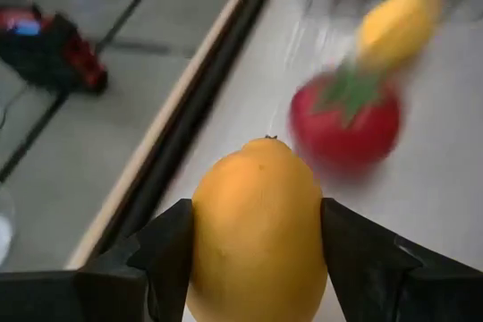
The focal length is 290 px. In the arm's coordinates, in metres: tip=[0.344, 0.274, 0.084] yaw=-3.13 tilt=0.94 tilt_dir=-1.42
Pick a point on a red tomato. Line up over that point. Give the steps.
Red tomato: at (345, 147)
Where the gripper would land: (256, 214)
Error right in the image ≈ 0.048 m
Error up in the image ≈ 0.049 m
Image right, in the arm's axes = (cos(yaw), sin(yaw)) = (cos(-3.13), sin(-3.13)) = (-1.000, -0.012)
Image up, in the arm's axes = (-sin(yaw), cos(yaw)) = (0.012, -1.000)
Move = error right × image right + error up × image up = 0.048 × (-1.000, -0.012) + 0.049 × (0.012, -1.000) = (-0.047, -0.050) m
New position = tip + move = (0.344, 0.274) + (-0.047, -0.050) = (0.297, 0.224) m
Distance to move = √((-0.047)² + (-0.050)²) = 0.069 m
Lined up to begin with (within 0.02 m)? 0.069 ≥ 0.02, so no
